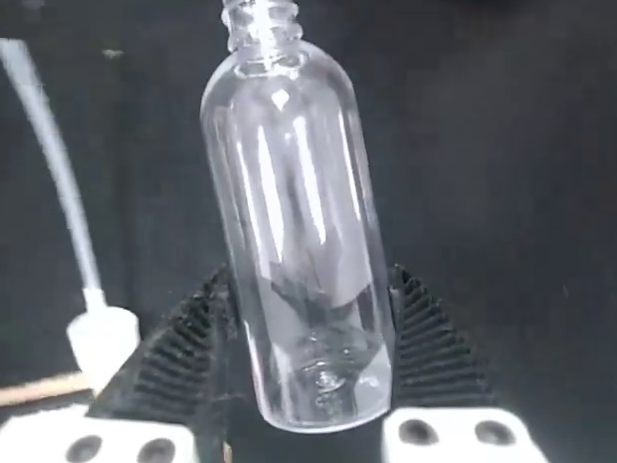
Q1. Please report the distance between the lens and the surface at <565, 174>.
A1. Approximately 6.9 inches

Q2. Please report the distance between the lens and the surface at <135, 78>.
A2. Approximately 6.1 inches

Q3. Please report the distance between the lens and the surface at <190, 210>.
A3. Approximately 6.7 inches

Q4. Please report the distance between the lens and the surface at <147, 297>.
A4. Approximately 7.2 inches

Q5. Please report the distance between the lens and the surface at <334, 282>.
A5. Approximately 4.5 inches

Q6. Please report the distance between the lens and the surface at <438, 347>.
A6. Approximately 3.9 inches

